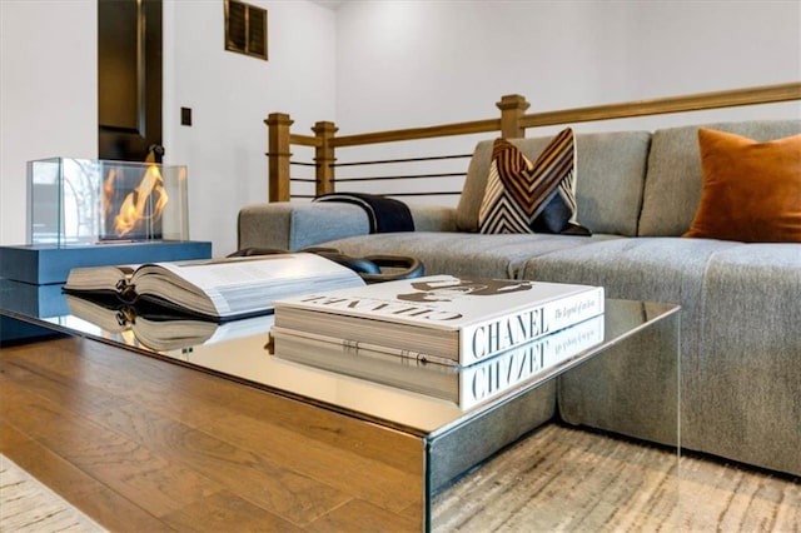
Prompt: Let me check the distance from the sofa cushion located at (464, 249) to the sofa armrest located at (298, 224). (Unit: feet) Format: JSON
Response: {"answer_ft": 2.6}

Prompt: Quick one: depth of the chevron patterned pillow located at (532, 189) (feet)? Format: JSON
Response: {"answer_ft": 11.0}

Prompt: Relative to the camera, is the sofa cushion located at (464, 249) nearer than the sofa armrest? Format: JSON
Response: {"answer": true}

Prompt: i need the depth for pixel (770, 364)
(Unit: feet) Format: JSON
Response: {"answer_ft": 6.9}

Prompt: Pixel (521, 219) or pixel (38, 442): which one is nearer the camera? Format: JSON
Response: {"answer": "pixel (38, 442)"}

Prompt: Can you tell how far pixel (272, 223) is from the camera (feet)? Format: JSON
Response: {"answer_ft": 10.6}

